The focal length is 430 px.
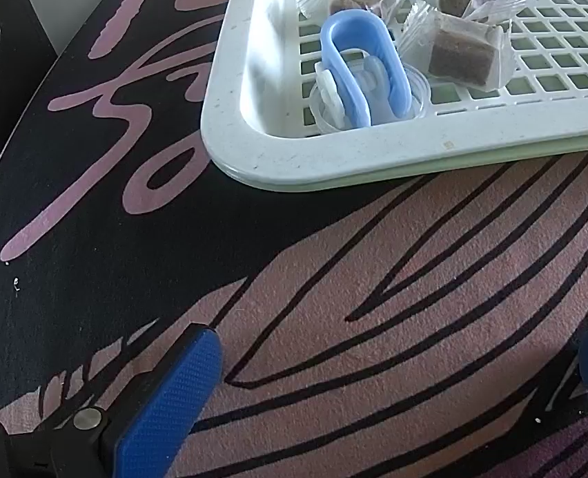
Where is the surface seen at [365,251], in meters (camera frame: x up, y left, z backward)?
(-0.004, -0.022, -0.130)

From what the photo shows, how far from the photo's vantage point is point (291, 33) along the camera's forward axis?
187 millimetres

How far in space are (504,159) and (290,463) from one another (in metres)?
0.10

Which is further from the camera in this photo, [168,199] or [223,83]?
[168,199]

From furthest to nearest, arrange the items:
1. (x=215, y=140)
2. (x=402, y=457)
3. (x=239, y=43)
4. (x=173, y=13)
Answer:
(x=173, y=13), (x=239, y=43), (x=215, y=140), (x=402, y=457)

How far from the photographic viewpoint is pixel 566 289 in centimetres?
10.7

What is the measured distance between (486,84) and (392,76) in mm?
39

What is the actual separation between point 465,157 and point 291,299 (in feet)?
0.21

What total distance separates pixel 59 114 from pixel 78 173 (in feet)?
0.21

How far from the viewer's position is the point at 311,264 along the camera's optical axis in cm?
13.1

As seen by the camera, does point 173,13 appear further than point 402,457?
Yes

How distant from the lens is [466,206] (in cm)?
13.0

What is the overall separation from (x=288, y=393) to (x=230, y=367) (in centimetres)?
1.9

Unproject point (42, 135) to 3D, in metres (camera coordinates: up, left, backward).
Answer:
(0.053, 0.146, -0.204)

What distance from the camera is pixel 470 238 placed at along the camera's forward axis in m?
0.12

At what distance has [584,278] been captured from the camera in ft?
0.35

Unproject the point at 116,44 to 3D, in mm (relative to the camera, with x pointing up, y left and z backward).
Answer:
(122, 125, -244)

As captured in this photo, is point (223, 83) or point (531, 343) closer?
point (531, 343)

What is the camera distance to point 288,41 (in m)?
0.18

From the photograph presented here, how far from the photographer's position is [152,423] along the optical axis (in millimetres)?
81

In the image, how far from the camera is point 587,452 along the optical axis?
82 mm

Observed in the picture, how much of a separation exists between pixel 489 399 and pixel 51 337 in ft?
0.48

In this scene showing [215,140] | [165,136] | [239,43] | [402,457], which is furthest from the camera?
[165,136]
